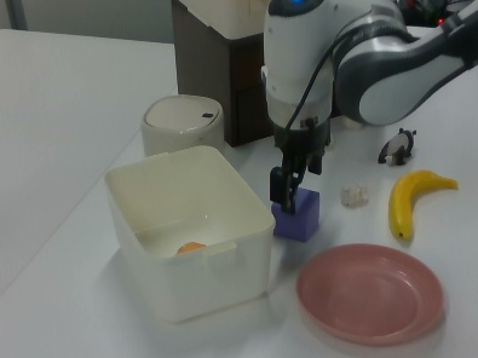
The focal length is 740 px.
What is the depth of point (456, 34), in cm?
80.3
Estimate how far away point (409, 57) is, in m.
0.821
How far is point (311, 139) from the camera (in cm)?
101.2
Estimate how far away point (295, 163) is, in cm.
104.7
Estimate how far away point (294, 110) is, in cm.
96.3
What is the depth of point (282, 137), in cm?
102.2
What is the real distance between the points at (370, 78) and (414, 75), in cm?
4.8
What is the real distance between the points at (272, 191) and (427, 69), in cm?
30.6
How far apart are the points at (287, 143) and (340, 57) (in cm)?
17.2
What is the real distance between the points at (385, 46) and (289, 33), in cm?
11.2
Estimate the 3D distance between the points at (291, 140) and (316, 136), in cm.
3.5
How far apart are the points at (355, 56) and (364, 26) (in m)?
0.048
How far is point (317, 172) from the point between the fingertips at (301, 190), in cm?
4.4
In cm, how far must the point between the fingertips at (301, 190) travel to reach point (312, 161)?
4.9
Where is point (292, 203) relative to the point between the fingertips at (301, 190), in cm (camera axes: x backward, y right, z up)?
4.7, -2.2, -2.1
